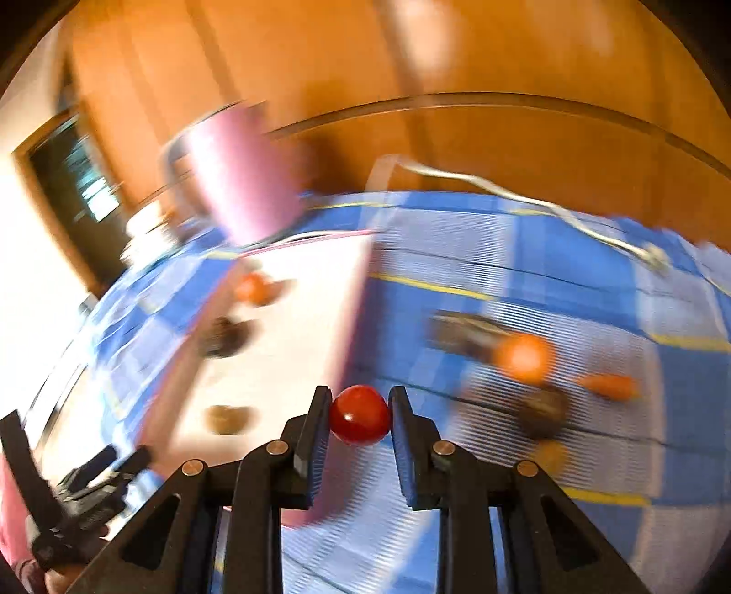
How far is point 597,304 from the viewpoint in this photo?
0.200 m

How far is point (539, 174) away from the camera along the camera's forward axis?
1.017 ft

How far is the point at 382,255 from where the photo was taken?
323 millimetres

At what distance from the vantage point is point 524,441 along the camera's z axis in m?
0.152

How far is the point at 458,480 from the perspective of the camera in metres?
0.062

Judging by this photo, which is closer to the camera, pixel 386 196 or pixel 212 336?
pixel 212 336

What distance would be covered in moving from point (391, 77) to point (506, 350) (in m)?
0.401

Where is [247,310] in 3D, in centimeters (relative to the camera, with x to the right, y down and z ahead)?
(-13.4, -1.0, 31.7)

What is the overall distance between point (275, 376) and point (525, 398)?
0.656 feet

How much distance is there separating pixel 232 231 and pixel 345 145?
24.6cm

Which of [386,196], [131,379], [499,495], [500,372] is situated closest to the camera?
[499,495]

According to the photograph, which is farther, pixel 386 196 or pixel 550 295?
pixel 386 196

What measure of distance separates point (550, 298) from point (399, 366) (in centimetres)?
15.9

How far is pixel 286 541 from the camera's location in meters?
0.139

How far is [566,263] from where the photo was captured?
0.240 meters

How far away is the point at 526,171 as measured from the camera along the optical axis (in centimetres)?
31.9

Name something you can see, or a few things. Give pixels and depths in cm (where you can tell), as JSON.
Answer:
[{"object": "red tomato", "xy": [360, 415], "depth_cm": 10.4}, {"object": "carrot", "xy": [610, 386]}]

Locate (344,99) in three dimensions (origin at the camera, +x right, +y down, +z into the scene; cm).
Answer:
(-2.5, -35.9, 35.9)
